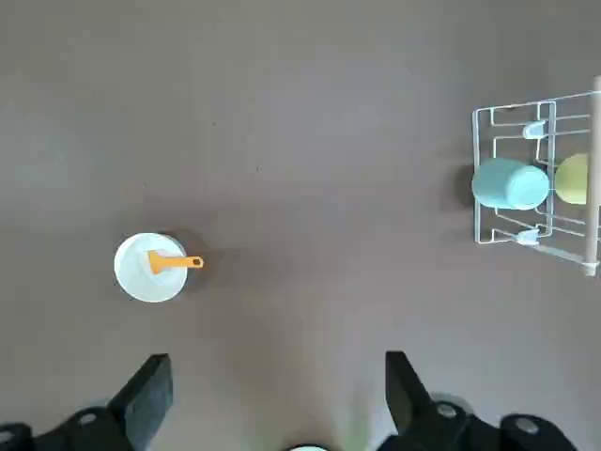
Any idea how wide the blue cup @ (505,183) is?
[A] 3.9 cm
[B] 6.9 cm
B
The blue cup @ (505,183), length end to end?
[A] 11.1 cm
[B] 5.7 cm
A
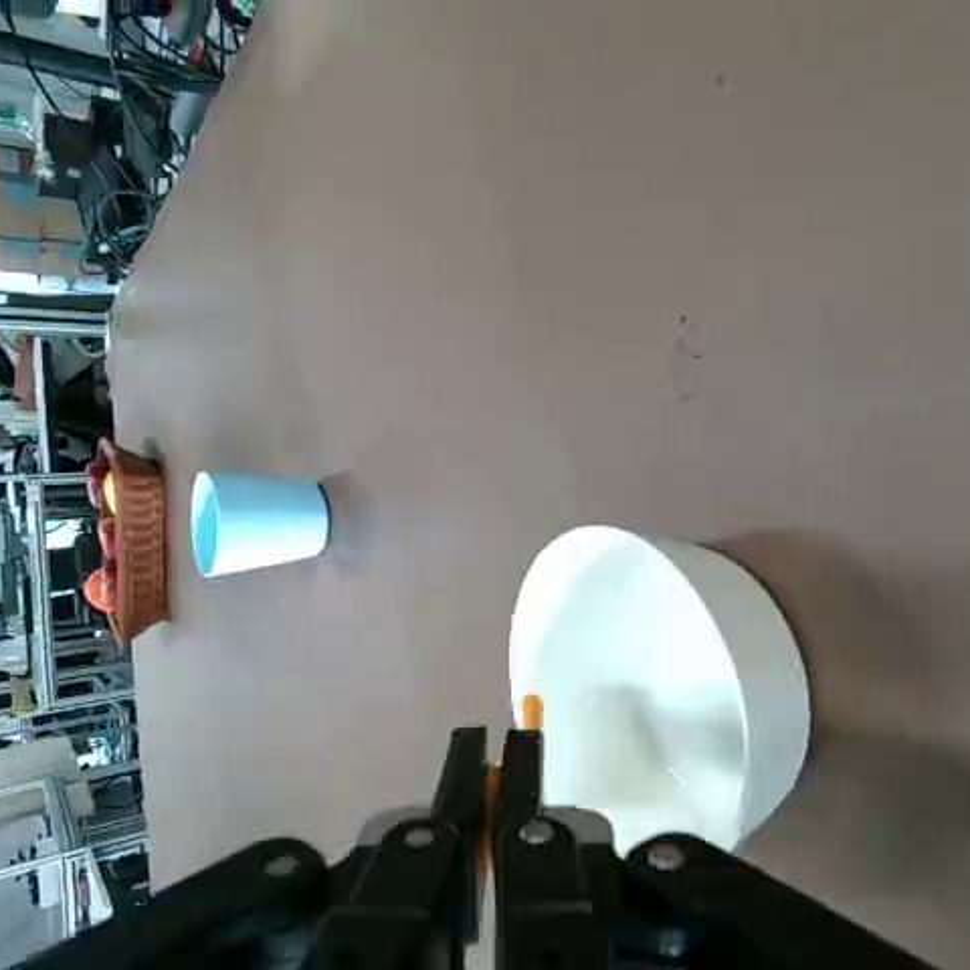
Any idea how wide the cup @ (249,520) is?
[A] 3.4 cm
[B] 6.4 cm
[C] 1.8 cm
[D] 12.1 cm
B
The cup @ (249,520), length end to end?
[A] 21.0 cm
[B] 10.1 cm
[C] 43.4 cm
B
